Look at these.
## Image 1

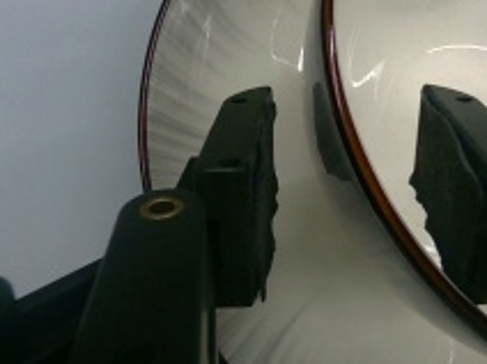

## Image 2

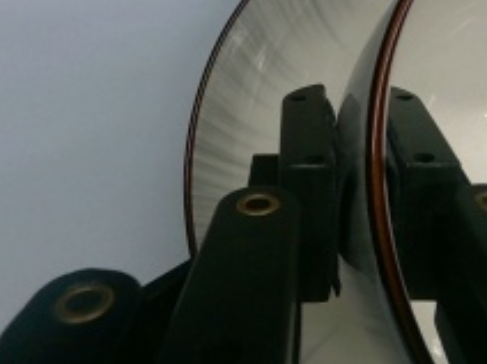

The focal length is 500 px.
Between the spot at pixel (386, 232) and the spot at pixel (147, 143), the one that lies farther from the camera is the spot at pixel (147, 143).
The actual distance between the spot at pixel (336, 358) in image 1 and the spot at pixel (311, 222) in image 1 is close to 3.5 centimeters.
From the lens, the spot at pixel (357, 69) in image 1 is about 14.2 centimeters away.
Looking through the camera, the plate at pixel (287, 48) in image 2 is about 14.3 centimeters away.
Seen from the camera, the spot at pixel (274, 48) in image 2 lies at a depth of 14.0 centimeters.
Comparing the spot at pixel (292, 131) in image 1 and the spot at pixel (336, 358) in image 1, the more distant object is the spot at pixel (292, 131) in image 1.
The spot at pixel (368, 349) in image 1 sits 12.6 centimeters from the camera.
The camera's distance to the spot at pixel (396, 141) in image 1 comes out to 14.1 centimeters.
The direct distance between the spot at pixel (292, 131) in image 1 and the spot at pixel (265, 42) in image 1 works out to 2.7 centimeters.
